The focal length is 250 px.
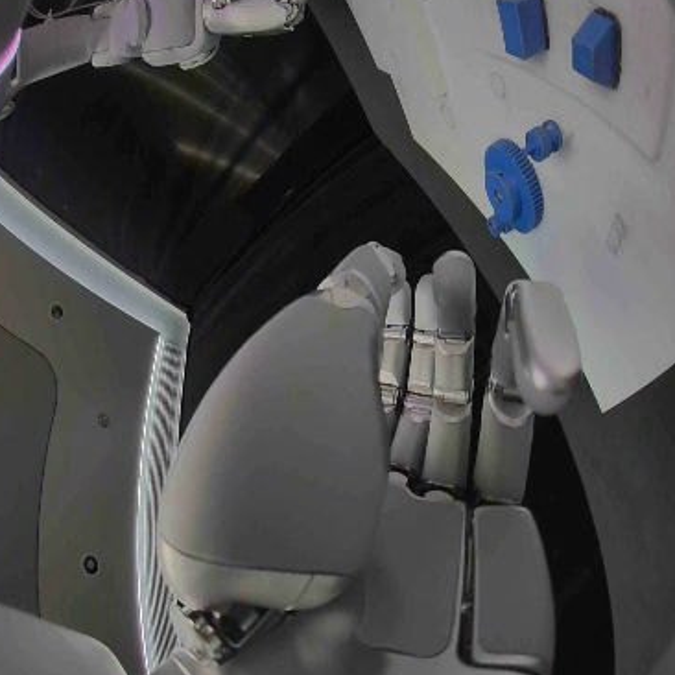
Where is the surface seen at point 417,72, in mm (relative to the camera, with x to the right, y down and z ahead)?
(78, -199, 172)

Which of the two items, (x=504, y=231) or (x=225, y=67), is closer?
(x=504, y=231)

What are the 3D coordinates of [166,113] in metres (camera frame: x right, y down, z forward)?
(-0.681, -0.718, 0.678)

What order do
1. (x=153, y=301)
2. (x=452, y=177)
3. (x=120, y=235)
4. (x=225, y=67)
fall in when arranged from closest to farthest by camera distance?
(x=452, y=177) < (x=225, y=67) < (x=120, y=235) < (x=153, y=301)

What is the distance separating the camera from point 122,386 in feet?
3.388

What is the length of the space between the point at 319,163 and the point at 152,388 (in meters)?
1.377

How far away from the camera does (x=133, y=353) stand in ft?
3.660

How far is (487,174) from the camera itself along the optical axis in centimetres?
14.3

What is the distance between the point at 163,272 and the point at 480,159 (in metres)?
1.616

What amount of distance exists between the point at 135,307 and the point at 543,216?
1688mm

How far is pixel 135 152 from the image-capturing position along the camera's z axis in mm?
738

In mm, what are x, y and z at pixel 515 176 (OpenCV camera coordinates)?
(117, -83, 122)

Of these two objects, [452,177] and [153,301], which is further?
[153,301]

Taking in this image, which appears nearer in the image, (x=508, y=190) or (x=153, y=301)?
(x=508, y=190)

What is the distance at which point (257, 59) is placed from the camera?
63.4cm

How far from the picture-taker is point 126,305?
1.103 meters

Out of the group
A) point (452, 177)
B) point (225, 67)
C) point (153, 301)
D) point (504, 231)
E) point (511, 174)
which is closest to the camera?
point (511, 174)

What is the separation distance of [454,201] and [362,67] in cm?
25.7

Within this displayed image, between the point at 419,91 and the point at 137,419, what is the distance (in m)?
1.615

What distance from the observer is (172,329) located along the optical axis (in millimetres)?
1365

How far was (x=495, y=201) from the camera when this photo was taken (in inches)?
5.92

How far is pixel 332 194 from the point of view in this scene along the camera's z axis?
1033 mm

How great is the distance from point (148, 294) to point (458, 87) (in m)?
1.674
